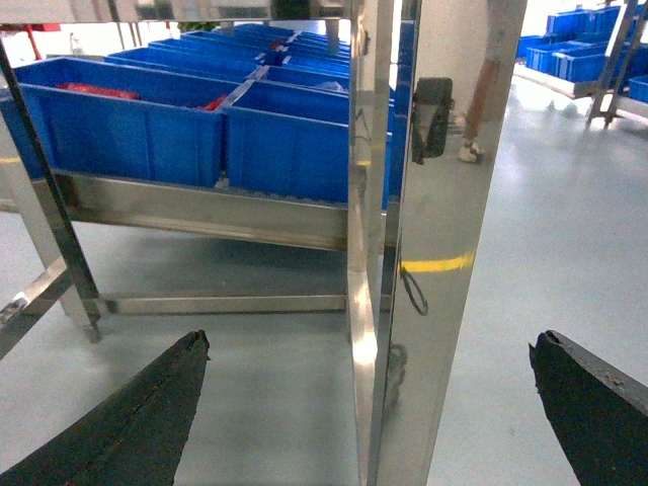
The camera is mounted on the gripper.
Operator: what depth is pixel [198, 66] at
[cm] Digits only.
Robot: 143.3
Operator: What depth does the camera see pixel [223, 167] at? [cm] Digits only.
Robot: 88.9
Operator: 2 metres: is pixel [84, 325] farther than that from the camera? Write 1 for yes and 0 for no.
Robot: 0
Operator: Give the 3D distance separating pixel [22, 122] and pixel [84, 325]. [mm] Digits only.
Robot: 414
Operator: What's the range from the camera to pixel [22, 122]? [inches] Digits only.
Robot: 26.3
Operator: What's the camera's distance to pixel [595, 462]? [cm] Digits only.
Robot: 8.0
